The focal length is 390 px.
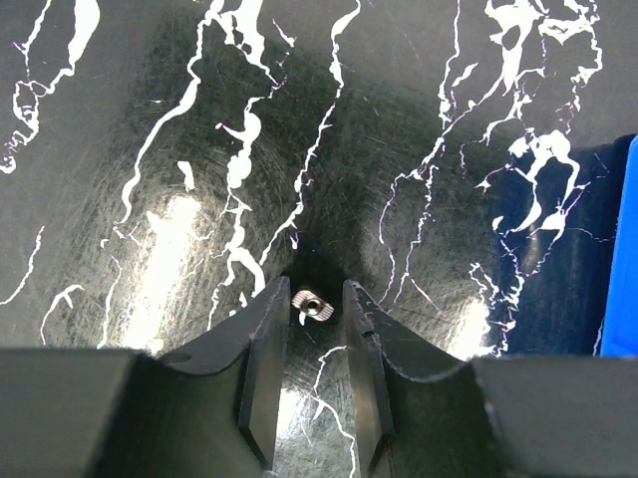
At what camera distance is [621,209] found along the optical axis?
15.1 centimetres

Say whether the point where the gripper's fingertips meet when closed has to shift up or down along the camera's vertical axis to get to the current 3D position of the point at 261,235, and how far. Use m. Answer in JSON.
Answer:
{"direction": "up", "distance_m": 0.022}

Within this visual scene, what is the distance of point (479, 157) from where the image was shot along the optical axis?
15.1 centimetres

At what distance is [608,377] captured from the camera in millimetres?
33

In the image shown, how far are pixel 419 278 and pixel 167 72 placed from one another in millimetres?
123

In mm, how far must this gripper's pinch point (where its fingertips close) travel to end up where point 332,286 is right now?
8

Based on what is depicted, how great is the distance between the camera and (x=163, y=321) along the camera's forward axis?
0.151 meters

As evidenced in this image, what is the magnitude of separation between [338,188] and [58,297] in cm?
11.5

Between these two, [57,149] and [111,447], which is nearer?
[111,447]

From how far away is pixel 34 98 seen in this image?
139mm

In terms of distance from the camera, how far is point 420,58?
146 mm

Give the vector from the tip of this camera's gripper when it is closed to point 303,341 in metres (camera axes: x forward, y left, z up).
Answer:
(0.006, 0.005, -0.020)

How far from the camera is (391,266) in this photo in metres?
0.154

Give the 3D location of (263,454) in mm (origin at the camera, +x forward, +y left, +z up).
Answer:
(87, 13, -48)

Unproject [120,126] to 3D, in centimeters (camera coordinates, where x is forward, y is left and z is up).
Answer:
(14.2, 7.4, 4.3)

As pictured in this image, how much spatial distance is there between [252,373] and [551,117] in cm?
14.9

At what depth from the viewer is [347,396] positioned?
15.9 centimetres

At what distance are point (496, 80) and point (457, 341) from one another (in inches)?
4.10

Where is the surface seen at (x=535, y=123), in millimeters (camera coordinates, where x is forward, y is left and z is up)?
(151, -84, 47)

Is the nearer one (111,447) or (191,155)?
(111,447)

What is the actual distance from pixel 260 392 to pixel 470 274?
0.106 m

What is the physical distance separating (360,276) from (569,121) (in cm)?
10.3

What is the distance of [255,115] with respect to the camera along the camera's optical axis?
144mm

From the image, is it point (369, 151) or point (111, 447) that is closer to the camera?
point (111, 447)

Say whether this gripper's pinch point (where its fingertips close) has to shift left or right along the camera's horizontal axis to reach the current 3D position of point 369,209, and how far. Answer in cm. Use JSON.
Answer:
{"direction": "right", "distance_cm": 2.1}
